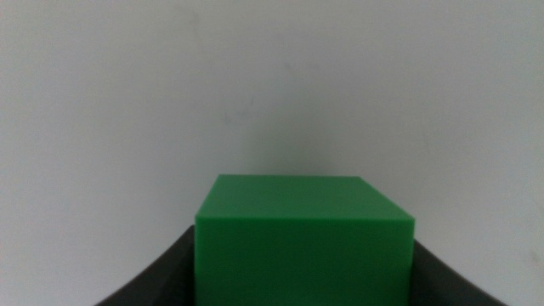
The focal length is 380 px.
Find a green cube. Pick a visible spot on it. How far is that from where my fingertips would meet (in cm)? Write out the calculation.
Where the fingertips would meet: pixel (293, 254), depth ≈ 11.9 cm
Green cube: pixel (304, 237), depth ≈ 9.5 cm
Ahead = object depth - fingertip depth = 9.5 - 11.9 = -2.4 cm
Right of the fingertips ≈ 0.1 cm
Down from the fingertips ≈ -1.1 cm
Distance = √(ahead² + right² + down²) = √((-2.4)² + 0.1² + (-1.1)²) = 2.6 cm
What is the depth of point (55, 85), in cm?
15.9
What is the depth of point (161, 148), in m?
0.17
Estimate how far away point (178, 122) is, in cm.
16.5
